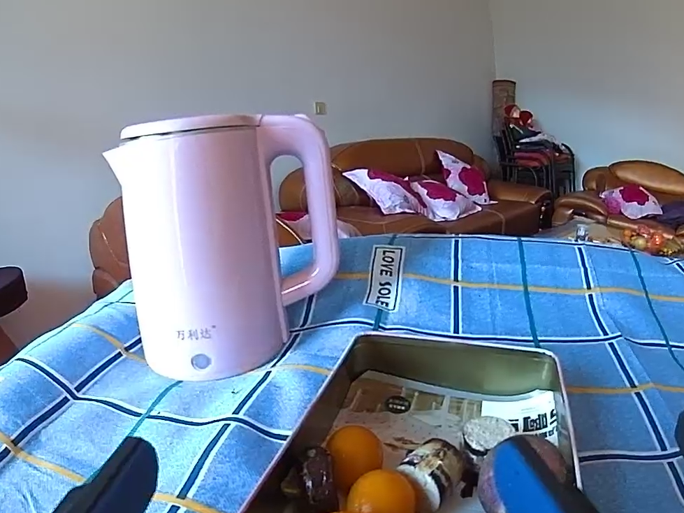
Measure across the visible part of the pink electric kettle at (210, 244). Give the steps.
Real size ≈ 18.1 cm
Edge pixels: (129, 261), (335, 220)
Size in pixels = sqrt((335 - 129)^2 + (261 - 220)^2) = 210 px
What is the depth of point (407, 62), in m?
2.982
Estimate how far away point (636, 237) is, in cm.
167.7
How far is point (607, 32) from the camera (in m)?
2.751
